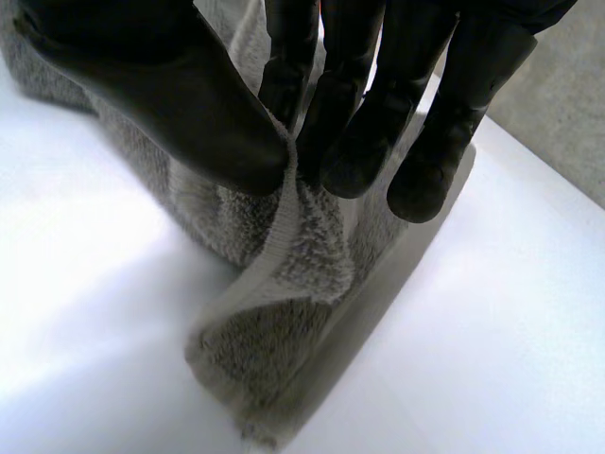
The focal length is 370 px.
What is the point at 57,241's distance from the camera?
0.22 m

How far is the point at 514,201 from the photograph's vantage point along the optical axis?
44.3cm

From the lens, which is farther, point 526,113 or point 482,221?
point 526,113

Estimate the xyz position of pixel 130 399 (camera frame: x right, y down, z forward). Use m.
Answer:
(-0.085, 0.089, 0.187)

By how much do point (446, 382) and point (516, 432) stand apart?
0.180 feet

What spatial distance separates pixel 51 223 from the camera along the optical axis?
22.4cm

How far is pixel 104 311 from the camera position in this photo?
207 mm

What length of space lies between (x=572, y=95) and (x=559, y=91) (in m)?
0.02

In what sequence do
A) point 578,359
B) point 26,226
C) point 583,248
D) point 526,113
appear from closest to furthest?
1. point 26,226
2. point 578,359
3. point 583,248
4. point 526,113

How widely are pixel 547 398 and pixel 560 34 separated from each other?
51.3 centimetres

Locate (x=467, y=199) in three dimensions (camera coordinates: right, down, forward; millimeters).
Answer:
(185, -27, 407)

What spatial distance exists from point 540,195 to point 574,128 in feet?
0.48

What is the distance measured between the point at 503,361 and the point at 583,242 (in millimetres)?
254

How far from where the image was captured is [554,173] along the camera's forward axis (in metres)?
0.55

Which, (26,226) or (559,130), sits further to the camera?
(559,130)

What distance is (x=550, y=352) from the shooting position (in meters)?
0.30

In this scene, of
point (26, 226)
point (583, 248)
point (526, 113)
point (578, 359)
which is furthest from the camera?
point (526, 113)

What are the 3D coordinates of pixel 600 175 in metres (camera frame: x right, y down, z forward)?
(0.431, -0.069, 0.527)

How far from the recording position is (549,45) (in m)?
0.54

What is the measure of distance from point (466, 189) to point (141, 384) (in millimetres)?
374

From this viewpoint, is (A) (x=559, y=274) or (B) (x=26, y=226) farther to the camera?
(A) (x=559, y=274)

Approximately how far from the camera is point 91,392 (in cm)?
18.5

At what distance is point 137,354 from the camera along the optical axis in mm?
201
